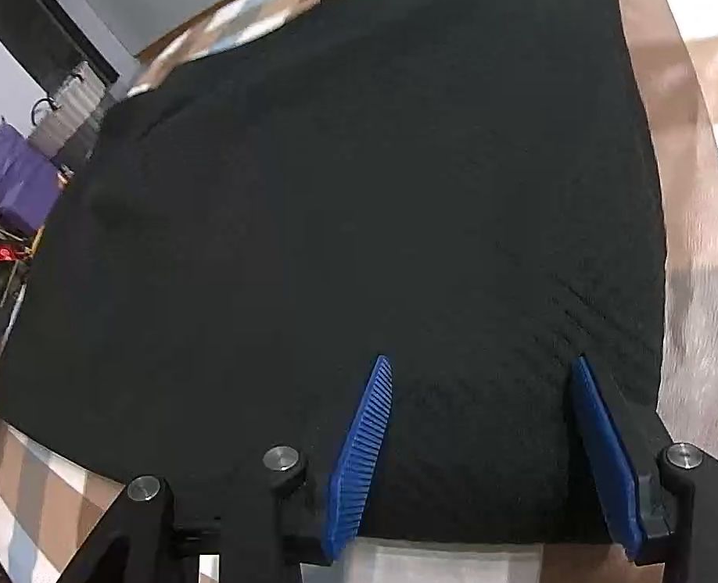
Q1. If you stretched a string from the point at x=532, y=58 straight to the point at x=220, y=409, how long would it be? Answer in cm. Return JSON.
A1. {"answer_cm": 22.6}

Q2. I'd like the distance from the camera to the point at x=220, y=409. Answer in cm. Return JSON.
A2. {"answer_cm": 20.9}

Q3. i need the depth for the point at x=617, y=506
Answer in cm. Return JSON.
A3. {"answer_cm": 7.2}

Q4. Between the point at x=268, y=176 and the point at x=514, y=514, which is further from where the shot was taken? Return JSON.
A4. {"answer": "point at x=268, y=176"}

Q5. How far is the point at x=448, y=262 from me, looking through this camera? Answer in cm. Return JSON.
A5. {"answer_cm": 18.0}

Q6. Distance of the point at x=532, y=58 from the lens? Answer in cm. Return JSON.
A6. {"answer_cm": 20.9}

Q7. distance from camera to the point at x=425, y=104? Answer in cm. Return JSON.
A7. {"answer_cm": 23.0}

